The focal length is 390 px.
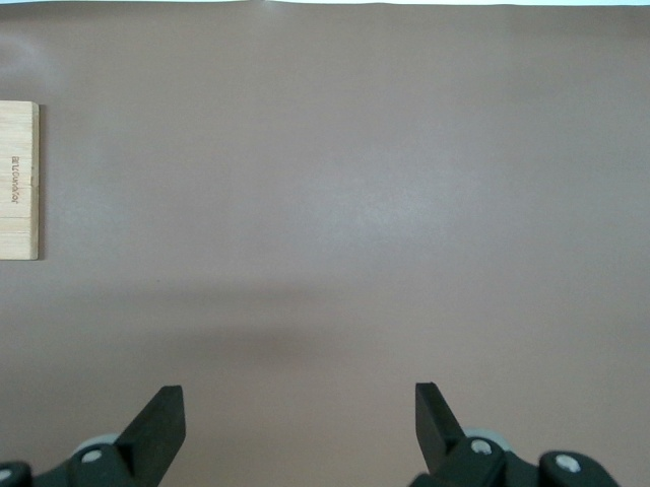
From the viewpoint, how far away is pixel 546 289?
0.600m

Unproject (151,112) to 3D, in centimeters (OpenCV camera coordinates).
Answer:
(-26.7, -20.3, 59.4)

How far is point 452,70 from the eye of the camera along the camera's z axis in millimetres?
594

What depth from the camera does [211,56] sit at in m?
0.593

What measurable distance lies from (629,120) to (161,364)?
0.808 m

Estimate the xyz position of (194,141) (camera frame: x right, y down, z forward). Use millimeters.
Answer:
(-202, -158, 595)

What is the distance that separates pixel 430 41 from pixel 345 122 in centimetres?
17.8

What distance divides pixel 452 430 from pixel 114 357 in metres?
0.617

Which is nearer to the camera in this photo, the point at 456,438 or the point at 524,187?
the point at 456,438

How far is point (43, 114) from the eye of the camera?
0.593 meters

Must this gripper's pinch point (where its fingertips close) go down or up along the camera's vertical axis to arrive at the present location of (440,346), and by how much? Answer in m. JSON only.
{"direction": "down", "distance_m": 0.096}

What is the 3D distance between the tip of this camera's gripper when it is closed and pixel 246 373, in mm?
472

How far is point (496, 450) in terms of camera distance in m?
0.102

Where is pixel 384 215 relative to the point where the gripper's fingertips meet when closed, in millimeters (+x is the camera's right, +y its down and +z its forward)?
(97, -105, 434)

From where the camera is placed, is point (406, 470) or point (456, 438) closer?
point (456, 438)

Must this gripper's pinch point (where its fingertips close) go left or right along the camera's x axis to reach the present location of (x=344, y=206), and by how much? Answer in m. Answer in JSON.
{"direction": "right", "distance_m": 0.037}

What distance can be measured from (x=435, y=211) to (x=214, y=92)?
38.1 centimetres

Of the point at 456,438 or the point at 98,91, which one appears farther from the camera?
the point at 98,91

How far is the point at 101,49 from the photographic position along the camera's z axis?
1.944 ft

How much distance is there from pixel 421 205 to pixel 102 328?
1.720 ft

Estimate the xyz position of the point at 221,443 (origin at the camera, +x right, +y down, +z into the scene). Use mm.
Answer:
(-163, 307, 602)

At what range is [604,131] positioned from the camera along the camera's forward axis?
59.6 centimetres

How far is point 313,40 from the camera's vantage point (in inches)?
23.36

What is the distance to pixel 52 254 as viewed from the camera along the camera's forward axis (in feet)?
1.956

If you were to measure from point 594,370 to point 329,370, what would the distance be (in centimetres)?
41.0
